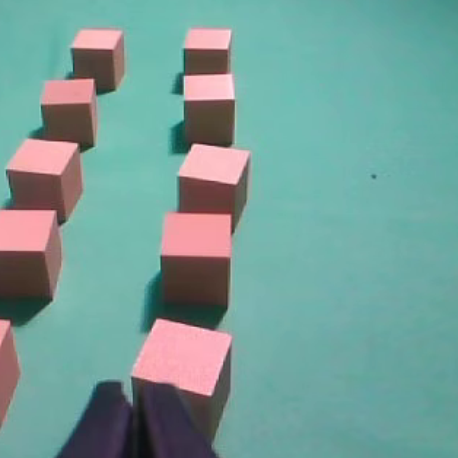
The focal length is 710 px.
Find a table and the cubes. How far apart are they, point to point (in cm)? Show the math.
Table: pixel (425, 336), depth: about 29.4 cm
Cubes: pixel (194, 257), depth: about 29.8 cm
Gap across the image: about 9.9 cm
Depth gap = 29.8 - 29.4 = 0.4 cm
Distance = sqrt(gap across the image^2 + depth gap^2) = sqrt(9.9^2 + 0.4^2) = 9.9 cm
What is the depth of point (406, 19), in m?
0.547
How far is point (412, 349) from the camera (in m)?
0.288
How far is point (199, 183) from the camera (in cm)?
34.6
